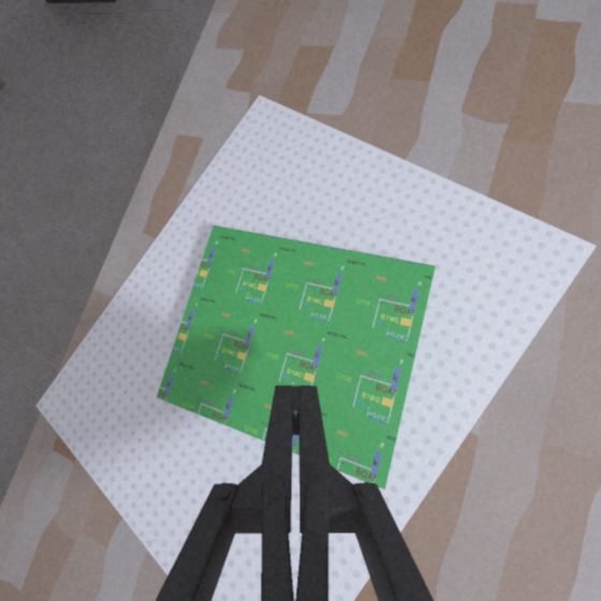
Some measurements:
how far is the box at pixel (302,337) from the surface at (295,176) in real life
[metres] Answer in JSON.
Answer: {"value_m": 0.145}
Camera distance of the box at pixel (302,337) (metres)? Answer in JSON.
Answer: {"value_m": 0.198}
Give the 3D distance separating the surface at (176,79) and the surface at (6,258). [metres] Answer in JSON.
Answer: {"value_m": 1.036}
